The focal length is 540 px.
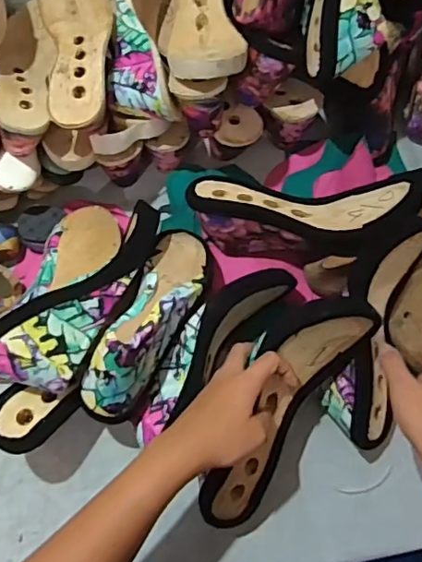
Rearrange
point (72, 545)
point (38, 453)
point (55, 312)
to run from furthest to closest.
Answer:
point (38, 453)
point (55, 312)
point (72, 545)

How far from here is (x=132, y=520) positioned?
1.335 feet

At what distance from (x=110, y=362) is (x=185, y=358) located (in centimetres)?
8.9

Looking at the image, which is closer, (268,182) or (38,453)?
(38,453)

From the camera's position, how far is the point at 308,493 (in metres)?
0.573

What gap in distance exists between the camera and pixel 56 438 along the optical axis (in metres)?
0.580

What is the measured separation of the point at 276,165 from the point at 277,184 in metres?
0.033

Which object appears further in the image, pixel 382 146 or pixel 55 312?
pixel 382 146

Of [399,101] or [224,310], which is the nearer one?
[224,310]

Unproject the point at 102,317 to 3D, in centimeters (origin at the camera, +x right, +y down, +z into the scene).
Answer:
(-10.9, 3.5, 53.4)

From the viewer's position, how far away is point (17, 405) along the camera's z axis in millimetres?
509

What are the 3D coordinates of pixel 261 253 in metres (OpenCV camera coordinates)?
(0.058, -0.034, 0.632)

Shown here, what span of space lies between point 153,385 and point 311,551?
0.707ft

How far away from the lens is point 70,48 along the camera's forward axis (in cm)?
56.1

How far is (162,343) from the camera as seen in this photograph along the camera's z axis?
21.10 inches

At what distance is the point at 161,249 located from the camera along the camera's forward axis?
59.0 centimetres

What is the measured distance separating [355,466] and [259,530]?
116 mm

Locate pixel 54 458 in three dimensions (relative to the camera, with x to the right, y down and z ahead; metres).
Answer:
(-0.165, 0.183, 0.571)

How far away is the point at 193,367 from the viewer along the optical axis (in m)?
0.546

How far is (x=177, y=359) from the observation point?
1.818 feet

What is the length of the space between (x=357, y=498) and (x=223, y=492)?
151mm

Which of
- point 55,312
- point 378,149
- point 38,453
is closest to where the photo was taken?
point 55,312

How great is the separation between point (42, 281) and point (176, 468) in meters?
0.259
